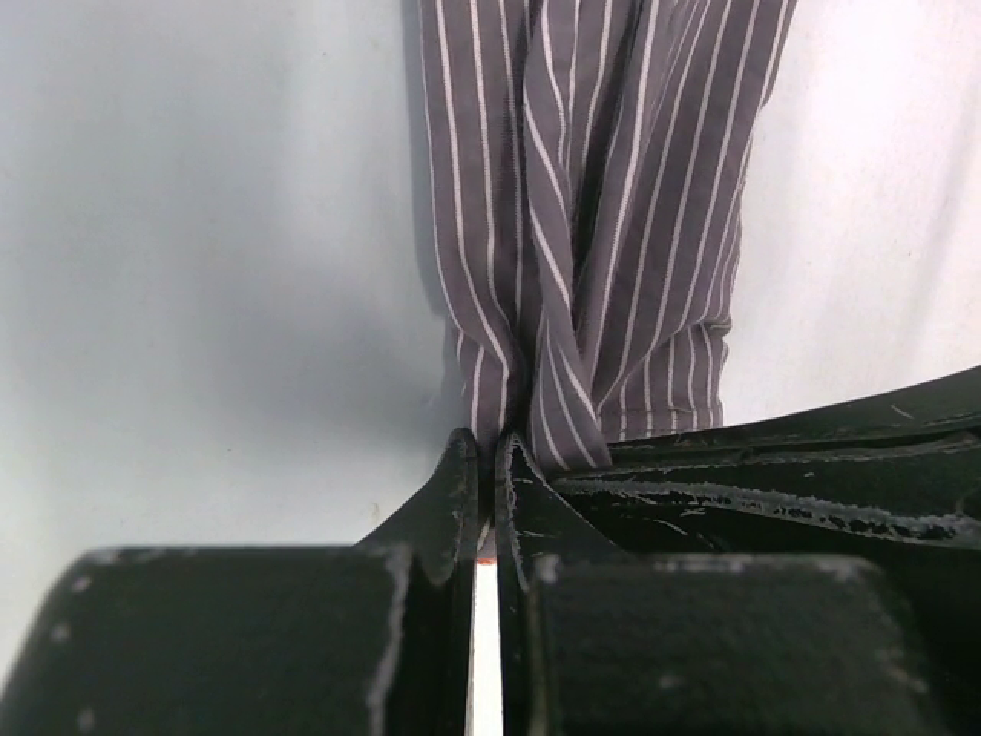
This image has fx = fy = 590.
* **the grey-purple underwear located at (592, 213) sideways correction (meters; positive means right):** 0.026
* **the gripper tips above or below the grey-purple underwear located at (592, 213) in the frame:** below
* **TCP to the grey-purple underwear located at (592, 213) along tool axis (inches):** 1.4
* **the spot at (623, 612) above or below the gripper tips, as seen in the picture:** below
